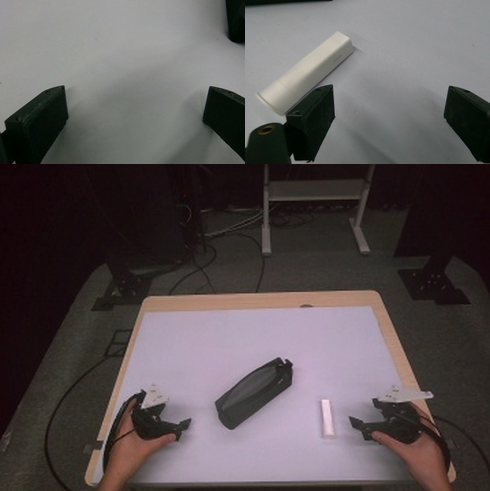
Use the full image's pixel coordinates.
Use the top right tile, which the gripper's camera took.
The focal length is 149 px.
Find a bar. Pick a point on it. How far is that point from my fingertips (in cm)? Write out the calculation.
Where the fingertips would meet: pixel (386, 90), depth ≈ 11.2 cm
Bar: pixel (307, 73), depth ≈ 12.4 cm
Ahead = object depth - fingertip depth = 12.4 - 11.2 = 1.2 cm
Right of the fingertips ≈ -6.5 cm
Down from the fingertips ≈ -1.4 cm
Distance = sqrt(ahead^2 + right^2 + down^2) = sqrt(1.2^2 + (-6.5)^2 + (-1.4)^2) = 6.8 cm
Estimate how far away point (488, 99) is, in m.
0.128
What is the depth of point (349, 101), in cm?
13.3
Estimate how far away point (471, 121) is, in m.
0.072
